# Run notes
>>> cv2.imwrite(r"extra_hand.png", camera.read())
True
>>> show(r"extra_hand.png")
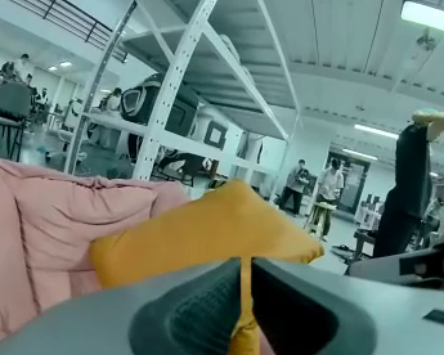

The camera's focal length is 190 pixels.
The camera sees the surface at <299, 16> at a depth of 1.7 m.
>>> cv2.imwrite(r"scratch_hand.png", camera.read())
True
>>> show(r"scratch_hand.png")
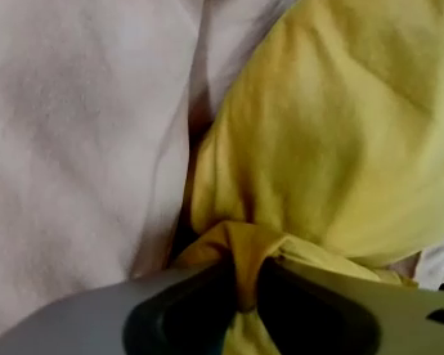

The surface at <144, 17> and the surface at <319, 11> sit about 0.1 m from each other.
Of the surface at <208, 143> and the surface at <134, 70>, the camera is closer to the surface at <134, 70>.
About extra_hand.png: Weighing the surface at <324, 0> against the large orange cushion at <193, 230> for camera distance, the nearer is the large orange cushion at <193, 230>.
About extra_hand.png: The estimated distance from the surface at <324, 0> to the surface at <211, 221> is 2.3 m.
